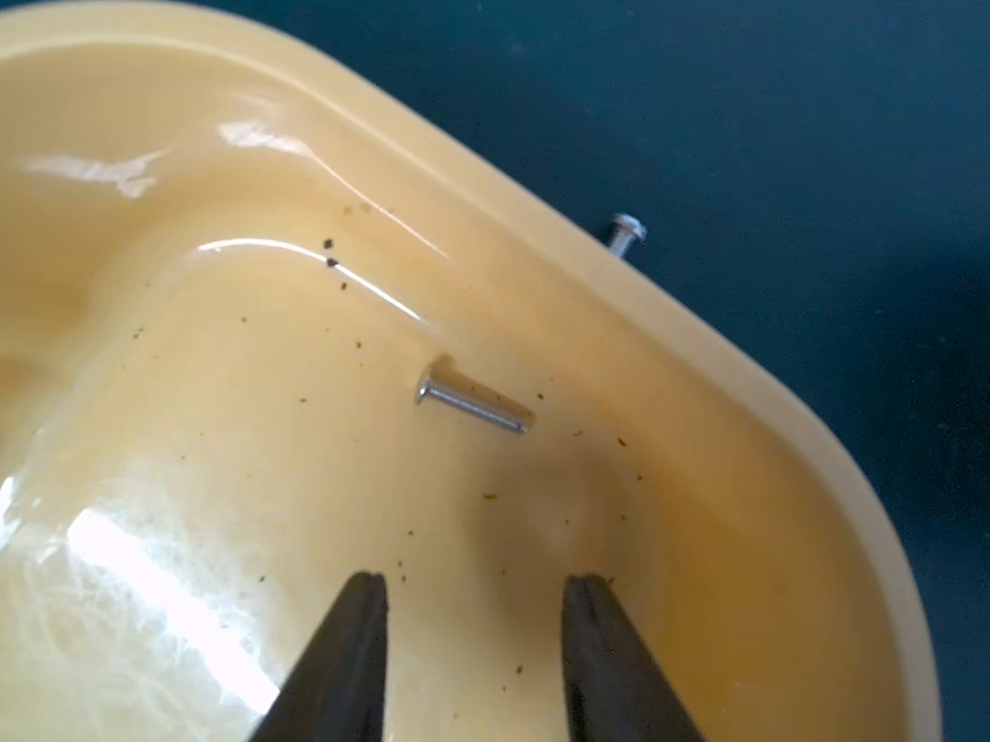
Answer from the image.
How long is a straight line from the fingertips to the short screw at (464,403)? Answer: ~48 mm
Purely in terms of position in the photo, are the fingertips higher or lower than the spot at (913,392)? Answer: lower
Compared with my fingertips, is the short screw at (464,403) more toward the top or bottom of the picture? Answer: top
